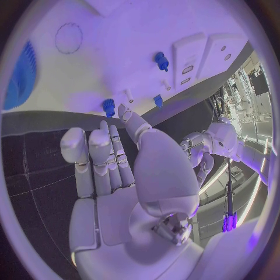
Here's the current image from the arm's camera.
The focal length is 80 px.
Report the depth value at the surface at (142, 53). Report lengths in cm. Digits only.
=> 7.2
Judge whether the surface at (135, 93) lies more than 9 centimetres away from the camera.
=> Yes.
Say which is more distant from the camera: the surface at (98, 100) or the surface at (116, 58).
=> surface at (98, 100)
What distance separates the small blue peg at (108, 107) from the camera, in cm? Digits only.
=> 12.5
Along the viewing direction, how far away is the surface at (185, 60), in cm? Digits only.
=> 8.6
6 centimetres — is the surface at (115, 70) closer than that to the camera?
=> No.
